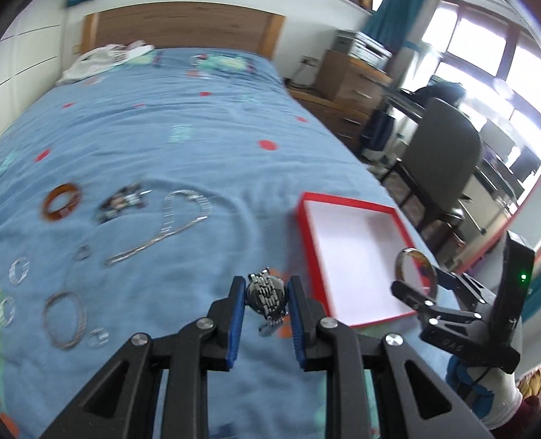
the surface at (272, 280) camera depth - 114 millimeters
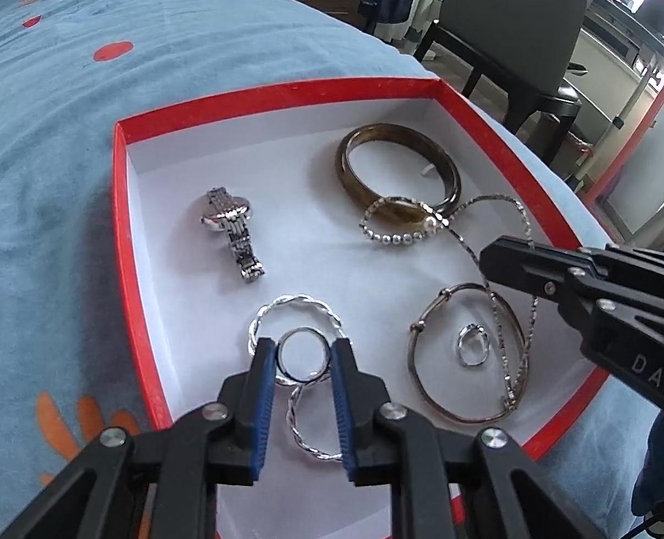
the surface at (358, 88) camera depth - 179 millimeters
